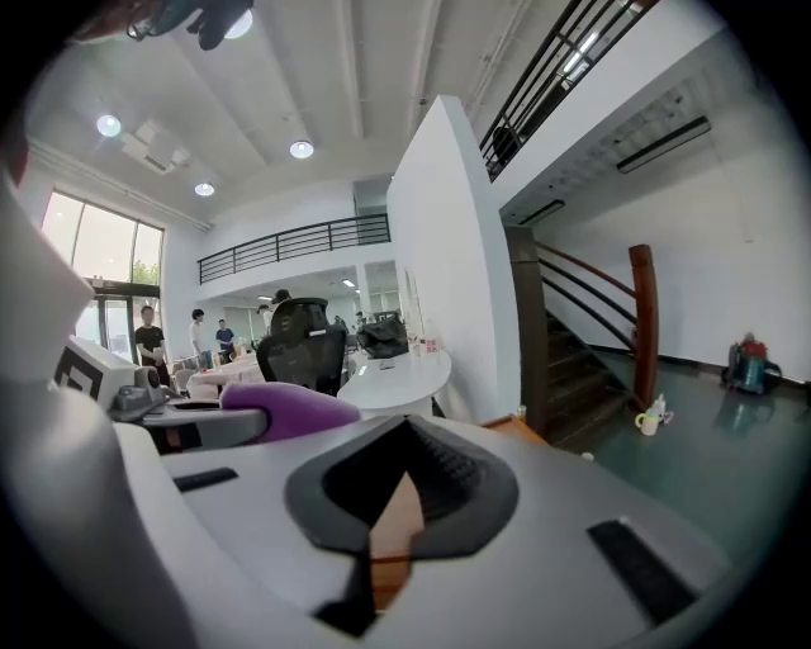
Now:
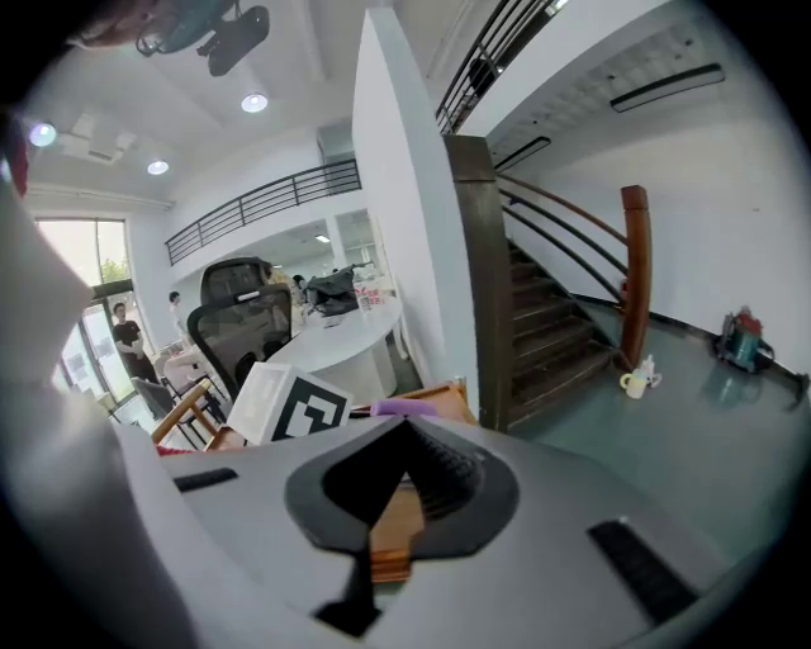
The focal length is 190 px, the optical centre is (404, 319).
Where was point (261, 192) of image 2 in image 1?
[298, 232]
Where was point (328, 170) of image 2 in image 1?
[361, 221]
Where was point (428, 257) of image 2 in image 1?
[491, 316]
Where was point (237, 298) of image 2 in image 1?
[308, 333]
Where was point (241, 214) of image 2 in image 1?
[276, 250]
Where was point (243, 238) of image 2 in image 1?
[276, 273]
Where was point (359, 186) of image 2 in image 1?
[388, 239]
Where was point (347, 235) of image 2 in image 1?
[372, 282]
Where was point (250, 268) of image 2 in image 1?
[319, 308]
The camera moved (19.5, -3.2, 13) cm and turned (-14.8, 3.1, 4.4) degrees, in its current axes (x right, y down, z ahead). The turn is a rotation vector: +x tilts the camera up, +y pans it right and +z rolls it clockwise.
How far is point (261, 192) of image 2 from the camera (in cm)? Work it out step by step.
Same point in image 1: (298, 232)
Lens distortion: too large to triangulate
Depth: about 344.5 cm
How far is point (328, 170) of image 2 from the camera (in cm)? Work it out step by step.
Same point in image 1: (361, 221)
Lens distortion: too large to triangulate
Depth: about 365.7 cm
